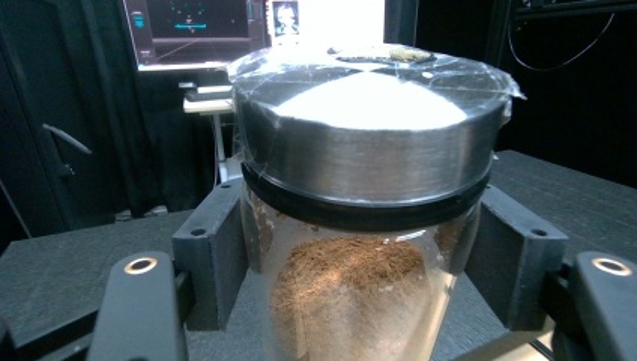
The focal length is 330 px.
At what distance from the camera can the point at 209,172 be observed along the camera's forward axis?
1.939 meters

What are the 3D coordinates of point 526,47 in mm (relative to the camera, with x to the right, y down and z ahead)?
(736, -474, 1147)

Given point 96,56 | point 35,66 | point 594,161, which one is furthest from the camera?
point 96,56

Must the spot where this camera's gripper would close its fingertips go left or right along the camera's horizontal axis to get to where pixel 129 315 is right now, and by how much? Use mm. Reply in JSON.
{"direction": "left", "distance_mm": 40}

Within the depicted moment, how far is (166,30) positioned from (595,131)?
2022mm

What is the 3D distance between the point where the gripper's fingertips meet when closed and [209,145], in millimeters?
2030

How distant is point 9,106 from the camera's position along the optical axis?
41.86 inches

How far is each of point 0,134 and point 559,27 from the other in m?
1.810

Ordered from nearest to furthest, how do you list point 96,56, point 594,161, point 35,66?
point 594,161 → point 35,66 → point 96,56

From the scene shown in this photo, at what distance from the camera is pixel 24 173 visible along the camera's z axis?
1.087 meters

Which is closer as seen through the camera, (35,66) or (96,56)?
(35,66)

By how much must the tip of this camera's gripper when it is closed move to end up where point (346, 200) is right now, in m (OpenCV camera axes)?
(-0.005, -0.004, -0.056)

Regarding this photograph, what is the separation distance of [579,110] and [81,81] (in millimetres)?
2401

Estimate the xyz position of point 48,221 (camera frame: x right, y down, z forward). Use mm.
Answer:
(-978, 148, 1172)

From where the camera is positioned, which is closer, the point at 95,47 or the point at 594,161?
the point at 594,161

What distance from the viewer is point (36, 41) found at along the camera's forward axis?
1.452m

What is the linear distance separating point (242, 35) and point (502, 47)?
4.854ft

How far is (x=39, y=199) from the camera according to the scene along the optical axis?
1141 millimetres

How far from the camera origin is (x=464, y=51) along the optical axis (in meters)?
1.238

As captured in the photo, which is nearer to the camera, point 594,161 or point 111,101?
point 594,161

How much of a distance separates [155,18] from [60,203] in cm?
112.6

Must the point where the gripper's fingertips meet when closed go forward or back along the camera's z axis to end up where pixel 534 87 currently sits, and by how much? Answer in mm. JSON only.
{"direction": "forward", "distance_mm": 1030}

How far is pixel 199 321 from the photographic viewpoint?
0.074 metres

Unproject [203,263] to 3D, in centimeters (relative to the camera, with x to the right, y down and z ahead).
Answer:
(-2.5, 1.8, 7.0)

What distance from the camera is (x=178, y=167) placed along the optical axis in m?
1.905

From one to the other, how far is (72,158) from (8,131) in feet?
1.359

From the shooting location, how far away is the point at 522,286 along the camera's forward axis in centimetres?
7.1
